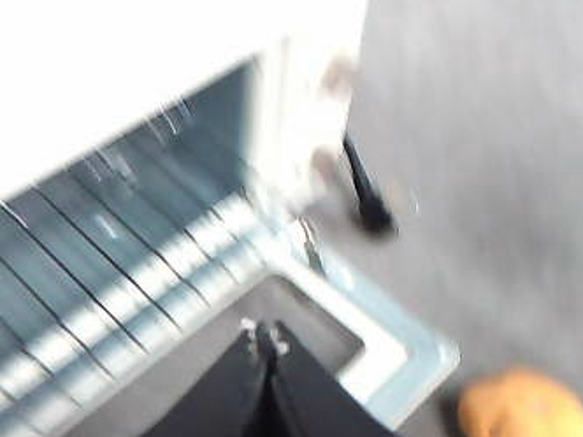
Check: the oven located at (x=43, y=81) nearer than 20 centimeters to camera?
no
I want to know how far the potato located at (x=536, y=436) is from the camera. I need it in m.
0.462 meters
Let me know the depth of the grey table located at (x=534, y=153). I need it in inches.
27.6 inches
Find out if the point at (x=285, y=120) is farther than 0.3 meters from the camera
yes
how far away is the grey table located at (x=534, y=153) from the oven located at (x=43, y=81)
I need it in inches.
17.9 inches
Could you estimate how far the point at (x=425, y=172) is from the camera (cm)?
67.6 centimeters
